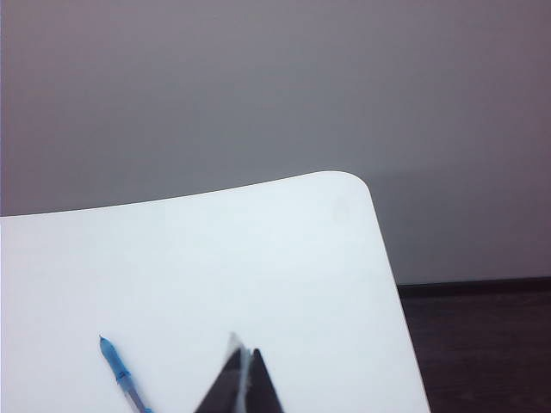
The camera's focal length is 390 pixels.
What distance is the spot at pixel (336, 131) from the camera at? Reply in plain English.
779 mm, roughly.

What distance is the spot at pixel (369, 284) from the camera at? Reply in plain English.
342 mm, roughly.

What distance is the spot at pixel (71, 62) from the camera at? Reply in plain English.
703 mm, roughly.

